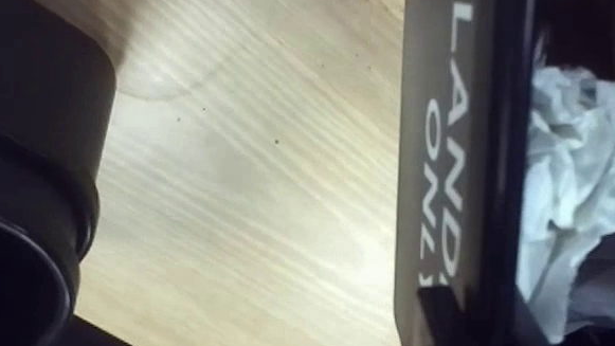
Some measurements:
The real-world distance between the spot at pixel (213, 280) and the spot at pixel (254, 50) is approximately 17.9 cm.
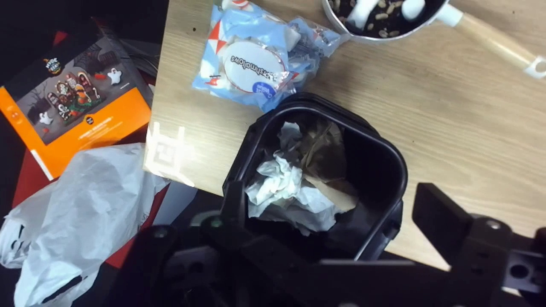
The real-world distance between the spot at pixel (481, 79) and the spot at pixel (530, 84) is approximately 7.0 cm.
